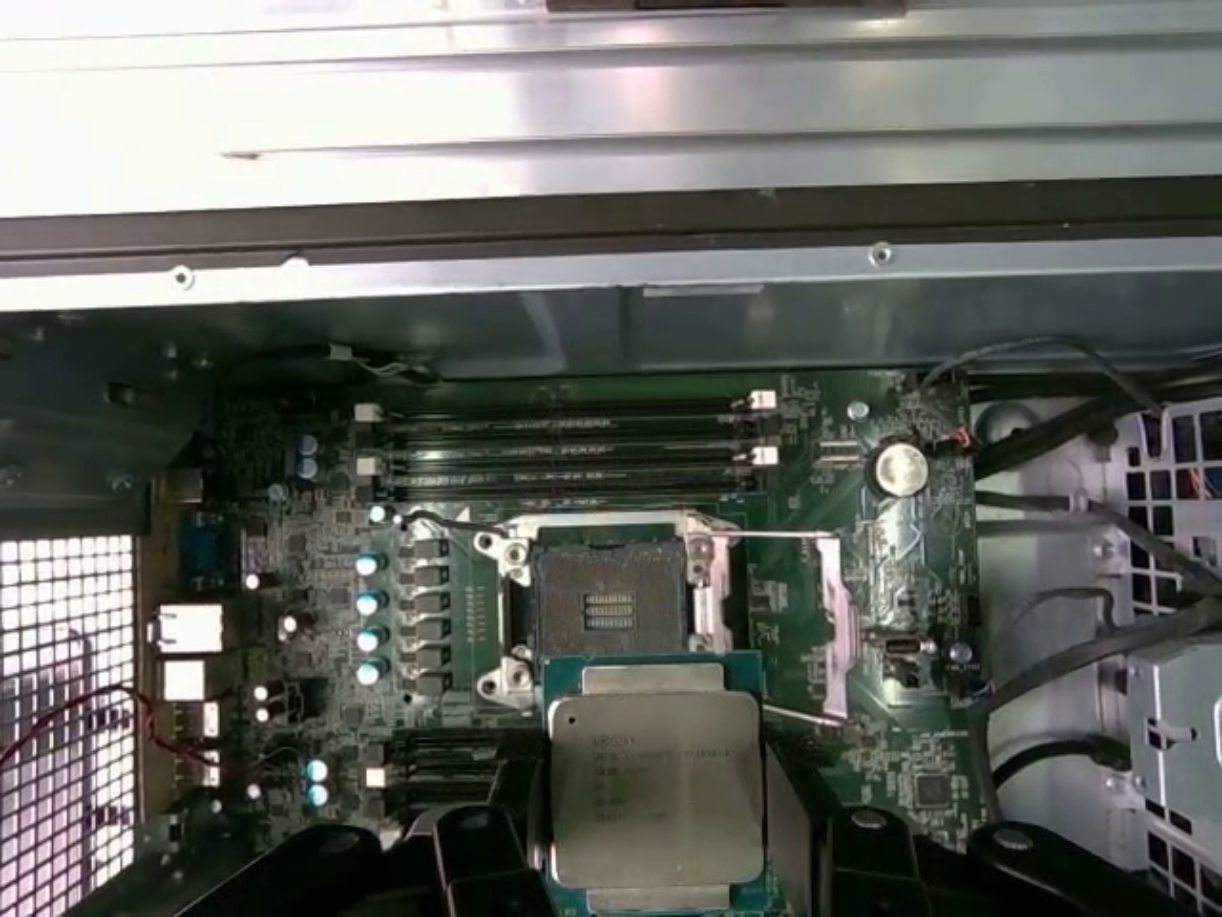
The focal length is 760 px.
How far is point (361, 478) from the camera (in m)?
0.283
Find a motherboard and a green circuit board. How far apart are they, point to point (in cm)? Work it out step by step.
Motherboard: at (426, 554), depth ≈ 29.1 cm
Green circuit board: at (489, 453), depth ≈ 29.5 cm
Offset in the image plane ≈ 4.6 cm
Depth offset = 29.5 - 29.1 = 0.4 cm
Distance = √(offset in the image plane² + depth offset²) = √(4.6² + 0.4²) = 4.6 cm
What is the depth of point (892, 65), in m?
0.317
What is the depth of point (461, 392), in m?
0.297
